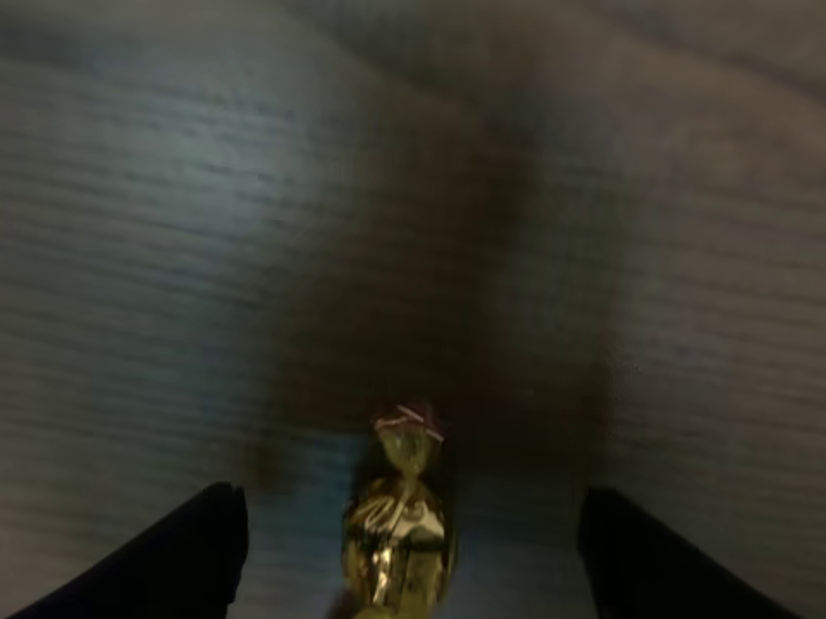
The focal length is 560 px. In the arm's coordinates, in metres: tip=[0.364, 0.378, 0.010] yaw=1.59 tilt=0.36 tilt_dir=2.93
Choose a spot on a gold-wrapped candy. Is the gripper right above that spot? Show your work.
Gold-wrapped candy: pixel (398, 535)
Going straight down, the gripper lands at: (425, 448)
Error right in the picture ≈ -0.005 m
Error up in the picture ≈ -0.012 m
Picture right, in the arm's axes = (cos(yaw), sin(yaw)) = (cos(1.59), sin(1.59)) = (-0.019, 1.000)
Picture up, in the arm's axes = (-sin(yaw), cos(yaw)) = (-1.000, -0.019)
Move = error right × picture right + error up × picture up = -0.005 × (-0.019, 1.000) + (-0.012) × (-1.000, -0.019) = (0.012, -0.005) m
New position = tip + move = (0.364, 0.378) + (0.012, -0.005) = (0.376, 0.373) m
Distance to move = √(0.012² + (-0.005)²) = 0.013 m
Lined up (within 0.02 m)? 0.013 < 0.02, so yes
